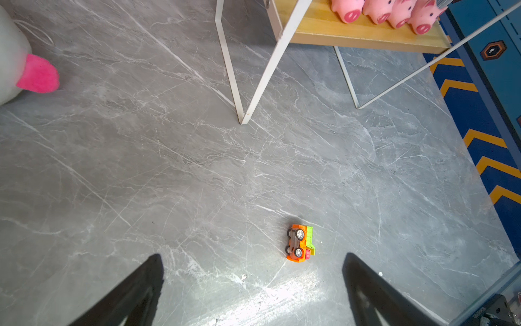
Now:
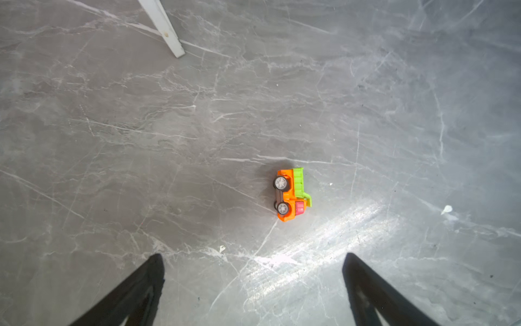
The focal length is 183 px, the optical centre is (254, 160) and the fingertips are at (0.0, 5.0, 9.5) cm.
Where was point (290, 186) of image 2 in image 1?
[304, 238]
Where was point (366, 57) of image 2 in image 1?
[347, 167]
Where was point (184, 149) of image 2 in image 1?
[231, 189]
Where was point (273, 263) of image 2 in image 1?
[278, 296]
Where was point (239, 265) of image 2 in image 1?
[254, 293]
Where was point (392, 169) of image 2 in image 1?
[355, 241]
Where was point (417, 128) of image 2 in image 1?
[368, 218]
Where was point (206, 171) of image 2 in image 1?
[243, 211]
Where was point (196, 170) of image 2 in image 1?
[236, 208]
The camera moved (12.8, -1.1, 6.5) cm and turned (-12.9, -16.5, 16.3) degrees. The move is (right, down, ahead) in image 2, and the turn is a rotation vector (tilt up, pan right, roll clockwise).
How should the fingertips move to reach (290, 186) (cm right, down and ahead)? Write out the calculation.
Match in image 1: (304, 238)
Lens distortion: small
Corrected for the turn = (304, 238) rotated by (12.9, 16.5, -16.3) degrees = (378, 175)
Shift in x = 378 - 290 = 88 px
Pixels from centre = 378 - 254 = 124 px
Depth = (focal length * move right - pixels from centre * move ahead) / shift = (183 * 12.8 - 124 * 6.5) / 88 = (2342.4 - 806) / 88 = 1536.4 / 88 = 17.5 cm
Right of the camera: about 3.4 cm
Down from the camera: about 2.3 cm
Offset = (right, down, depth) - fingertips = (3.4, 2.3, 17.5) - (0.0, 5.0, 9.5) = (3.4, -2.7, 8.0) cm
If I closed now, would that point be between the fingertips? no
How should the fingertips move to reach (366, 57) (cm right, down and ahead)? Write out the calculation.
Match in image 1: (347, 167)
Lens distortion: small
Corrected for the turn = (347, 167) rotated by (12.9, 16.5, -16.3) degrees = (423, 79)
Shift in x = 423 - 366 = 57 px
Pixels from centre = 423 - 254 = 169 px
Depth = (focal length * move right - pixels from centre * move ahead) / shift = (183 * 12.8 - 169 * 6.5) / 57 = (2342.4 - 1098.5) / 57 = 1243.9 / 57 = 21.8 cm
Right of the camera: about 13.4 cm
Down from the camera: about -11.5 cm
Offset = (right, down, depth) - fingertips = (13.4, -11.5, 21.8) - (0.0, 5.0, 9.5) = (13.4, -16.5, 12.3) cm
If I closed now, would that point be between the fingertips? no
